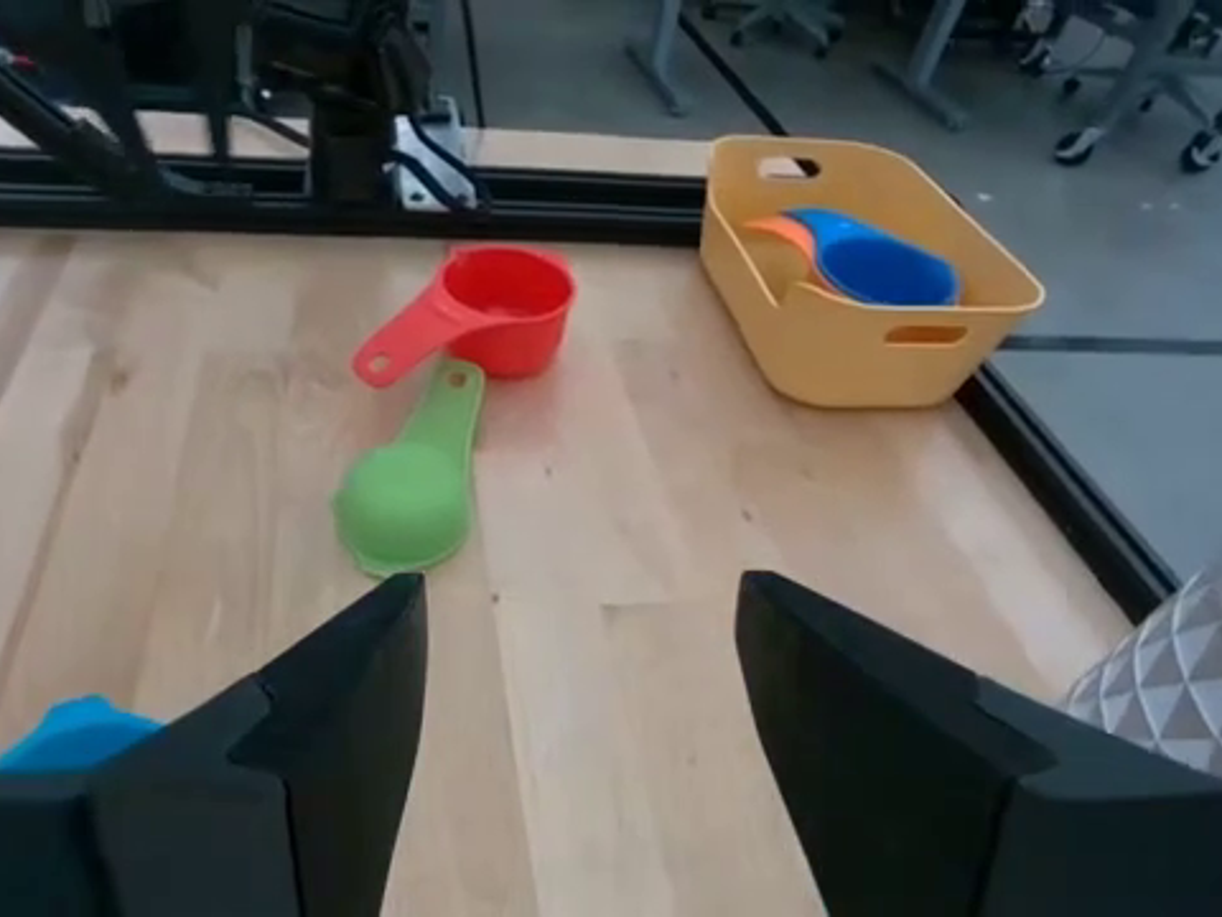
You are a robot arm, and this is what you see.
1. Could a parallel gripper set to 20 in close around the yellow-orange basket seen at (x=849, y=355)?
Yes.
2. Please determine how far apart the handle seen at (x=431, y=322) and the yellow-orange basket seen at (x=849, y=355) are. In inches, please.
8.7 in.
